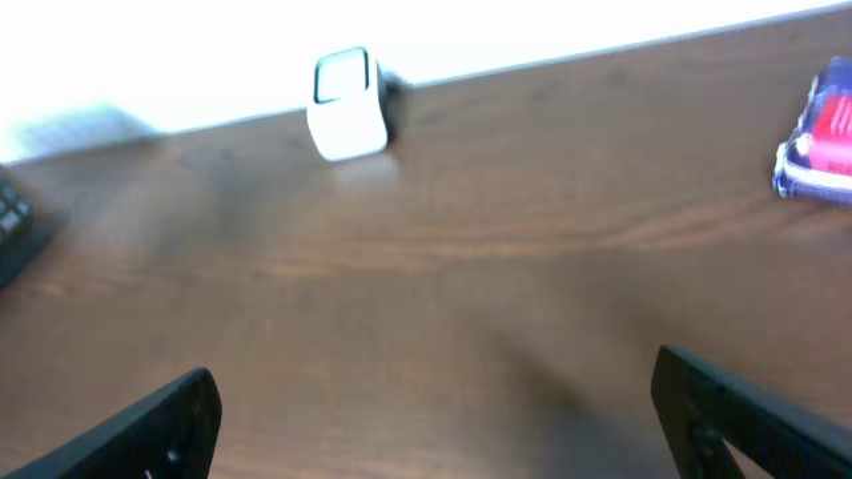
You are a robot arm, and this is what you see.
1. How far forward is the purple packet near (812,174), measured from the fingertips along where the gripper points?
The purple packet near (812,174): 226 mm.
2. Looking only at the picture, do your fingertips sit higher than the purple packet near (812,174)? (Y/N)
N.
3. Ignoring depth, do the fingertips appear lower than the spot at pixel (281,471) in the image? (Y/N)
N.
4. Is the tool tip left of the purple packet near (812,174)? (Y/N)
Y.
